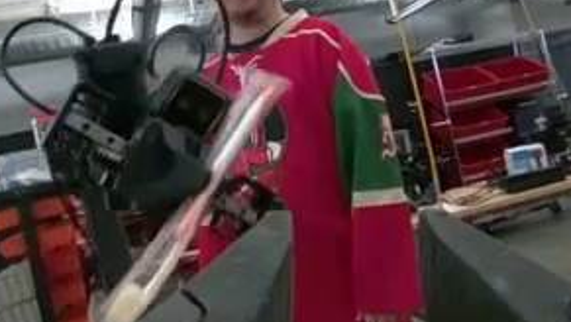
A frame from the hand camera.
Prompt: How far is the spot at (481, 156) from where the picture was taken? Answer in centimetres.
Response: The depth is 545 cm.

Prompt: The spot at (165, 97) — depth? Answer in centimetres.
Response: Somewhere near 53 cm.

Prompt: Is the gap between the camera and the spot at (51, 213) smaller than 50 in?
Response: no

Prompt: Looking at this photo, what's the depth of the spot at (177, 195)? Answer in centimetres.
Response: Maybe 45 cm.

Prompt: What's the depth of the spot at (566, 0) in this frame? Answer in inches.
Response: It's 213 in away.

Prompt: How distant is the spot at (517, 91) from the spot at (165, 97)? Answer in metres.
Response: 5.41 m

